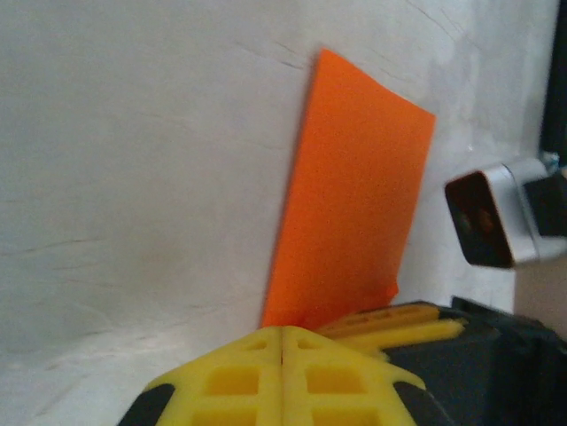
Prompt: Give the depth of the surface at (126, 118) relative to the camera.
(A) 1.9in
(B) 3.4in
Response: B

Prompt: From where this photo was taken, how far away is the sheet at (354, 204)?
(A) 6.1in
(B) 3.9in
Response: A

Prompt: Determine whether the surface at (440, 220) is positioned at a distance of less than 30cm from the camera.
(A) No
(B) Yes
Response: B

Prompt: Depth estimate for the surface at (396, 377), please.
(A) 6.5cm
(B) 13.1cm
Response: A

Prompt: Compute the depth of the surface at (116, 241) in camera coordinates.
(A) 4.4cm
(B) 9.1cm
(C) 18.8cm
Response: B

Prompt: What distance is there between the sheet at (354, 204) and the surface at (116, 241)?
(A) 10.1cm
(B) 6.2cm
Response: A

